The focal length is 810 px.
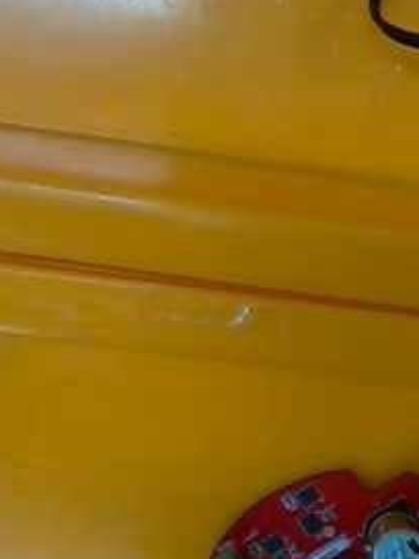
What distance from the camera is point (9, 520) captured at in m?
0.25

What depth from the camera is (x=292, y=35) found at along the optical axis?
0.712ft

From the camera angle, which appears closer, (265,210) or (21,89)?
(265,210)

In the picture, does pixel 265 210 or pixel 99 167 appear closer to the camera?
pixel 265 210

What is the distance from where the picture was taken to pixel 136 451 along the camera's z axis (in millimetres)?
241

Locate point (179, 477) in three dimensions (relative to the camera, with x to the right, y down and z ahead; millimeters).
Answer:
(-9, 61, 242)

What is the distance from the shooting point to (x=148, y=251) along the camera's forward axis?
0.16 m

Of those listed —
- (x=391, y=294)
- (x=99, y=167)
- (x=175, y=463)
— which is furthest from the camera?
(x=175, y=463)

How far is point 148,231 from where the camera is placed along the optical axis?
0.536 ft

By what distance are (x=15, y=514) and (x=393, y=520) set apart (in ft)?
0.38

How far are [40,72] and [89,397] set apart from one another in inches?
3.55

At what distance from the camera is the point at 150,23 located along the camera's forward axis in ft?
0.71

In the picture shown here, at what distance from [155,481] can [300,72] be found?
0.12m

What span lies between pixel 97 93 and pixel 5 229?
0.228 ft

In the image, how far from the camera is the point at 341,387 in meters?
0.24

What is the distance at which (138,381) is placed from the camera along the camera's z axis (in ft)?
0.77

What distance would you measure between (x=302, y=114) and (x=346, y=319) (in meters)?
0.07

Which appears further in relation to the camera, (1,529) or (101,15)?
(1,529)

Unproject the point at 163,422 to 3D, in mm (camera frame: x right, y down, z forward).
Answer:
(-14, 43, 239)

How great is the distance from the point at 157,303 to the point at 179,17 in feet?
0.29

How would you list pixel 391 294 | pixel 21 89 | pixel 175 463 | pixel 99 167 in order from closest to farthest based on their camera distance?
1. pixel 391 294
2. pixel 99 167
3. pixel 21 89
4. pixel 175 463

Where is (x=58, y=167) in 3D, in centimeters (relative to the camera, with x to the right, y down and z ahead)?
(-3.4, -2.5, 18.8)

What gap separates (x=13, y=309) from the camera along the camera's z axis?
0.550 feet
